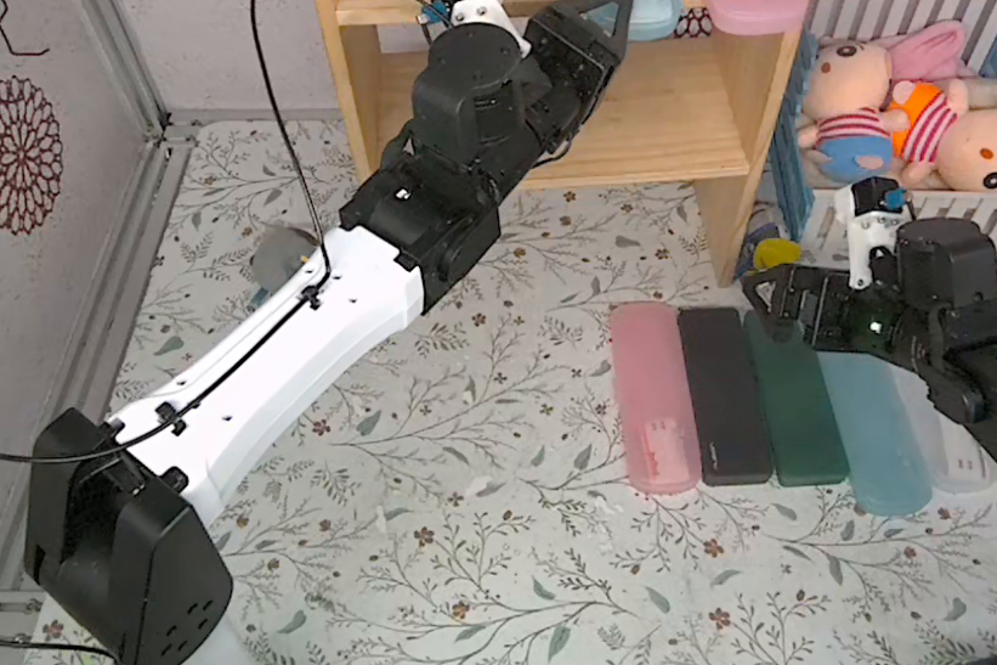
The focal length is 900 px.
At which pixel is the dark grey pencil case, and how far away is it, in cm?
(732, 410), 94.3 cm
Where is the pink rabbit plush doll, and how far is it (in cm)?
(849, 134), 105.9 cm
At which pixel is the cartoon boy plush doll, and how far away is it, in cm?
(938, 137), 105.5 cm
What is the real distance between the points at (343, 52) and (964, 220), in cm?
49.8
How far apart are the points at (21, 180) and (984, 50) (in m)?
1.178
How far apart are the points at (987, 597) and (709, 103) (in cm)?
54.0
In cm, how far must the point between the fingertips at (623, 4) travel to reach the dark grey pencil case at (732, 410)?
46.2
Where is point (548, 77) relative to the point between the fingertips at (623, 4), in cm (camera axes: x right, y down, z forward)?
-5.9, 6.7, -7.7
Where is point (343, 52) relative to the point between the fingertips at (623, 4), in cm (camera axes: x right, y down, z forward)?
-22.8, 3.1, 4.0
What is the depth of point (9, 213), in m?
0.960
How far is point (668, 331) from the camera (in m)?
1.015
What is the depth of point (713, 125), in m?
0.941
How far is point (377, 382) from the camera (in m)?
0.984
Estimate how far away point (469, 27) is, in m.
0.558
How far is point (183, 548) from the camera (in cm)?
43.4
